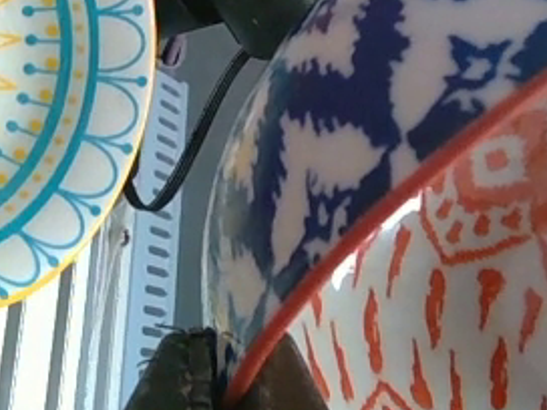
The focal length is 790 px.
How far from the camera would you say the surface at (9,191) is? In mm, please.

around 239 mm

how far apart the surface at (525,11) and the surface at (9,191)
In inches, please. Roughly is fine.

around 8 in

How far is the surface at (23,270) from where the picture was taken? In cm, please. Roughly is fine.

around 22 cm

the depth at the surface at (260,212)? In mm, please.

around 84 mm

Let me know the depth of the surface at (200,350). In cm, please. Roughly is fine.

around 9 cm

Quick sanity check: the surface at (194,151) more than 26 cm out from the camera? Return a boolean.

true

